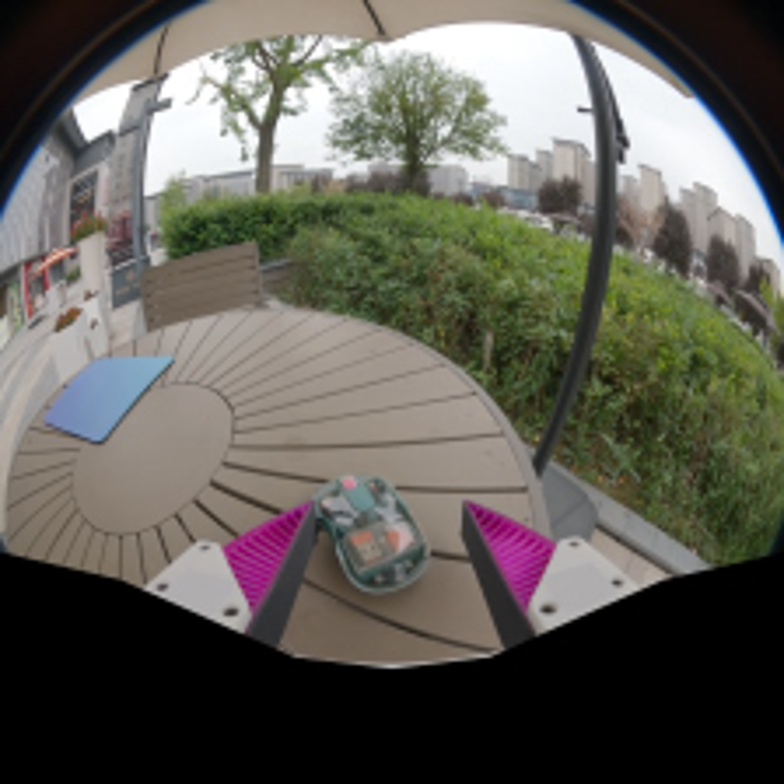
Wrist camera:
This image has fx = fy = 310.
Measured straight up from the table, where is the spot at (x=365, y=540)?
Its height is 0.034 m.
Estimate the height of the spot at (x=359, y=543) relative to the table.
Its height is 0.033 m.
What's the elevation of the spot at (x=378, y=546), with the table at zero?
It's 0.033 m up.
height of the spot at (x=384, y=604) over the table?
Its height is 0.000 m.
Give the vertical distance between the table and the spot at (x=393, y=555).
Its height is 0.032 m.
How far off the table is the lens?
It's 0.202 m up.
